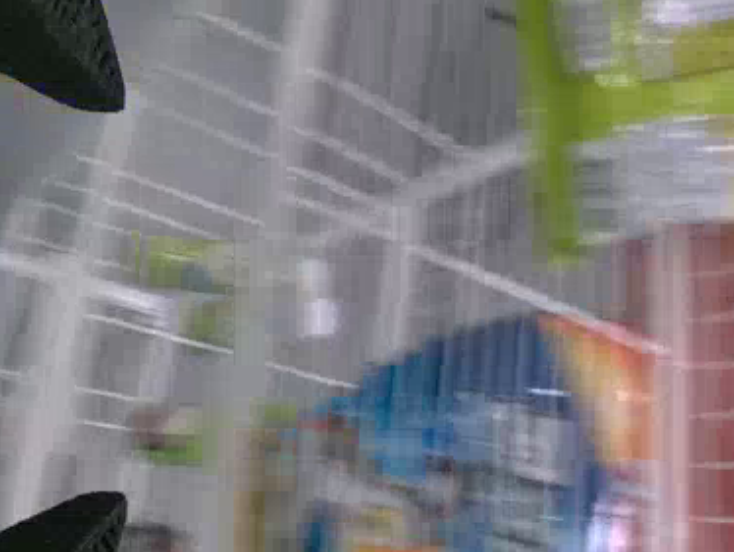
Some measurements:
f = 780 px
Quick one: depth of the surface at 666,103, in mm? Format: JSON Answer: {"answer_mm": 346}
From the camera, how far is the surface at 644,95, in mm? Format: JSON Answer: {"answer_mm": 349}
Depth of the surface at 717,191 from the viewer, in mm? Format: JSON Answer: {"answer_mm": 345}
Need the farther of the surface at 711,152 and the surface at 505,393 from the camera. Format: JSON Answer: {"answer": "surface at 505,393"}
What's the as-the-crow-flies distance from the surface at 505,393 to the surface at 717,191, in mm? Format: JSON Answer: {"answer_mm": 155}
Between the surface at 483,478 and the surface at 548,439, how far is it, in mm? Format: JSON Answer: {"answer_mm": 41}
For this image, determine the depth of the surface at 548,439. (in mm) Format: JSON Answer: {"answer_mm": 405}
